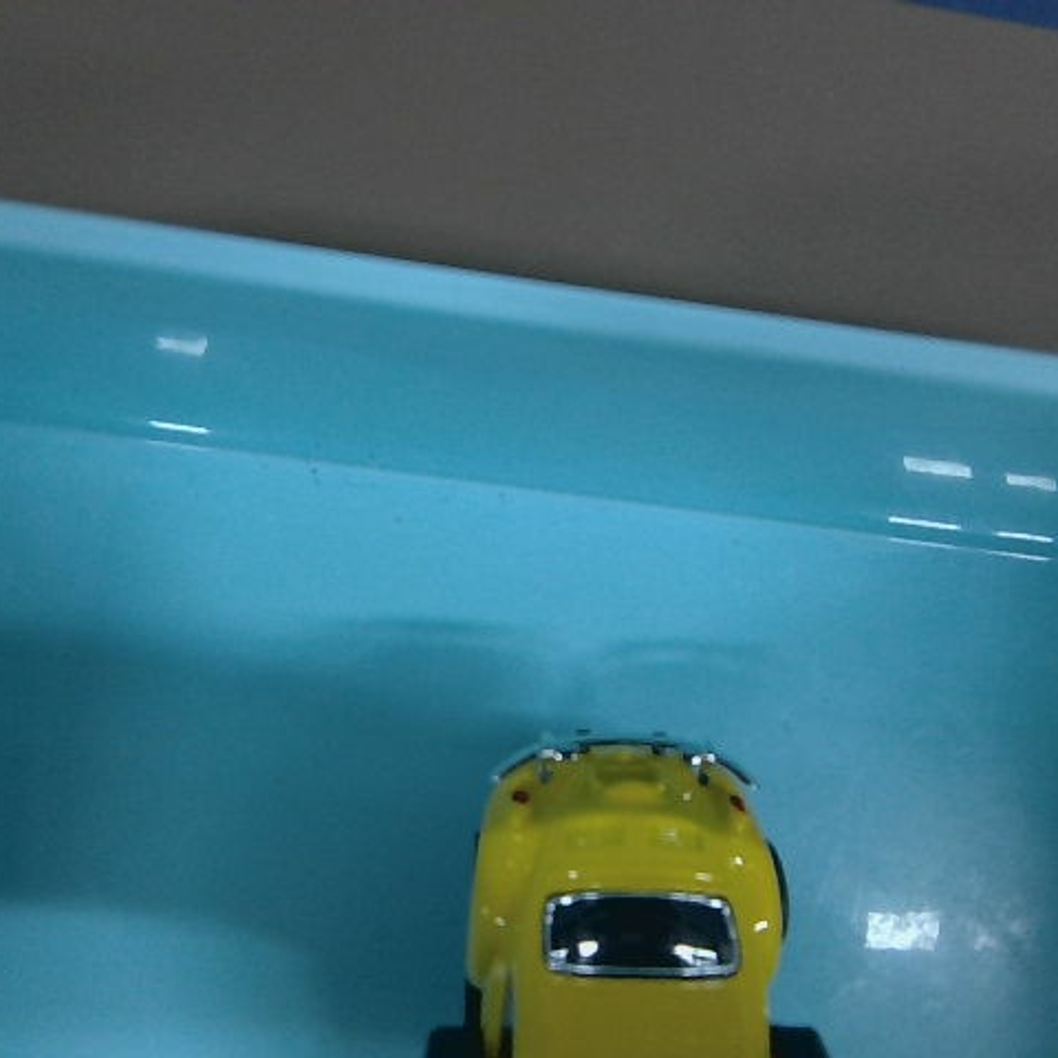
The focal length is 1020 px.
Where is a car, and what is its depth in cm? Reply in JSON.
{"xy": [629, 904], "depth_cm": 12.7}
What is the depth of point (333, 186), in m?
0.207
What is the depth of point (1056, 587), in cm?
20.8
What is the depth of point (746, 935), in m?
0.128
